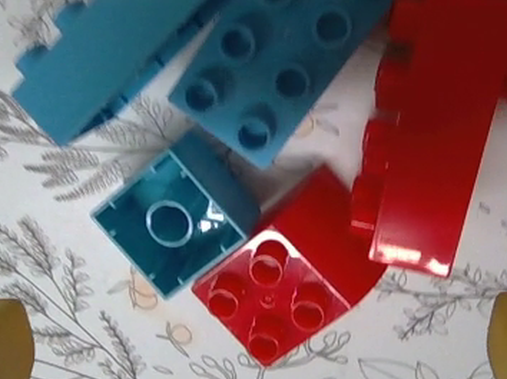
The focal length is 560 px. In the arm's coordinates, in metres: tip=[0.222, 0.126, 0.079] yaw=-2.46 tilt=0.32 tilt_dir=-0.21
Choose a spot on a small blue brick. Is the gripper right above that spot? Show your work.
Small blue brick: pixel (171, 220)
Spot straight below the gripper: (300, 200)
Offset right in the image ≈ -0.034 m
Offset up in the image ≈ -0.006 m
Image right, in the arm's axes = (cos(yaw), sin(yaw)) = (cos(-2.46), sin(-2.46)) = (-0.777, -0.630)
Image up, in the arm's axes = (-sin(yaw), cos(yaw)) = (0.630, -0.777)
Move = offset right × image right + offset up × image up = -0.034 × (-0.777, -0.630) + (-0.006) × (0.630, -0.777) = (0.023, 0.026) m
Target = tip + move = (0.222, 0.126) + (0.023, 0.026) = (0.245, 0.152) m
Distance to move = √(0.023² + 0.026²) = 0.035 m
Lined up (within 0.02 m)? 0.035 ≥ 0.02, so no
